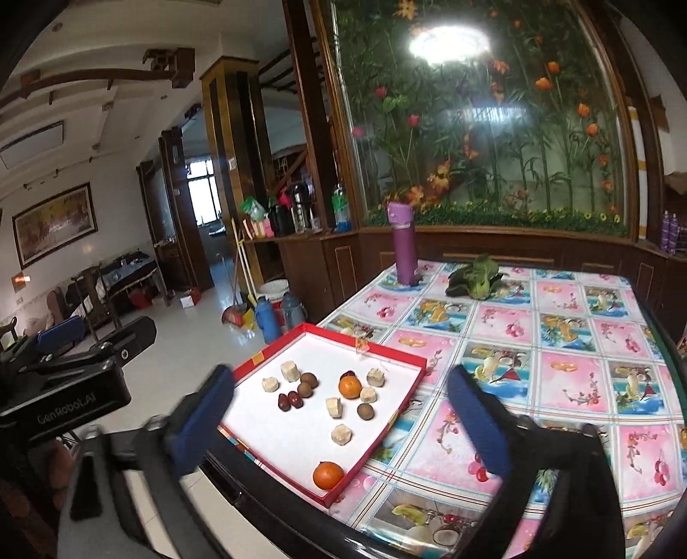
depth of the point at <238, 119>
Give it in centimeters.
Around 180.5 centimeters.
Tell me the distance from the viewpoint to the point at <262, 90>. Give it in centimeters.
306.5 centimeters from the camera.
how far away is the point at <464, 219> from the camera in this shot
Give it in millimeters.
That's 1326 millimeters.
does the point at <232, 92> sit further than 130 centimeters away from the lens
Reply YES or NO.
YES.
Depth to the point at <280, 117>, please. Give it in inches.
About 162.1 inches from the camera.
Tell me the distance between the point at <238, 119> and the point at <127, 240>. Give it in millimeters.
~3408 millimeters
